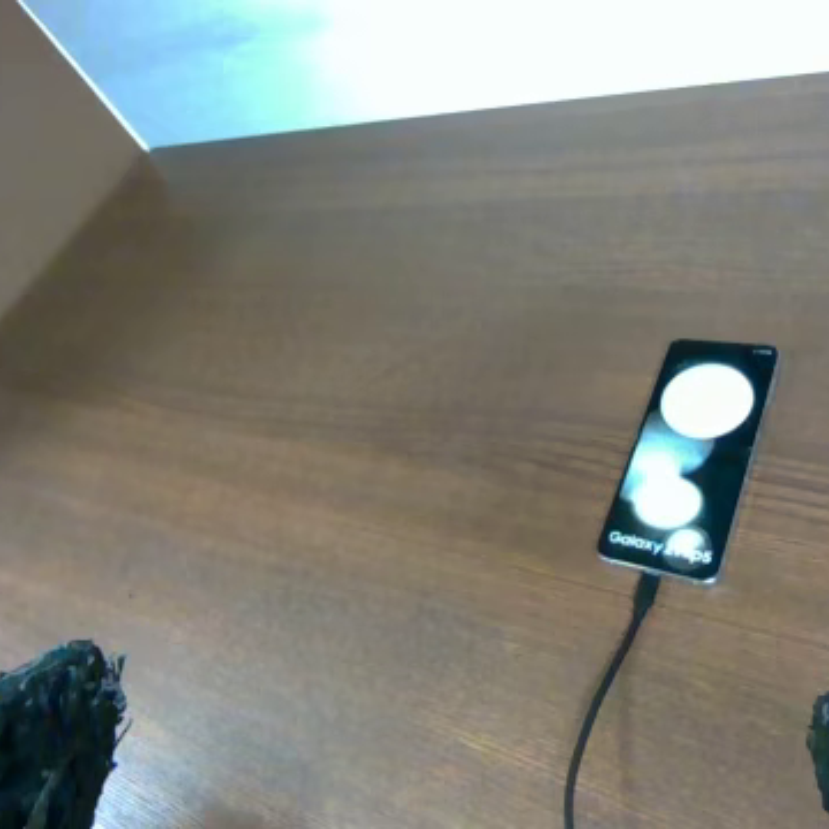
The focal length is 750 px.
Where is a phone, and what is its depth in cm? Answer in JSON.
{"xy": [682, 482], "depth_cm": 44.4}
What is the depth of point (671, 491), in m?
0.444
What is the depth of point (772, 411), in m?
0.456
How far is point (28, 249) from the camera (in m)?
0.952
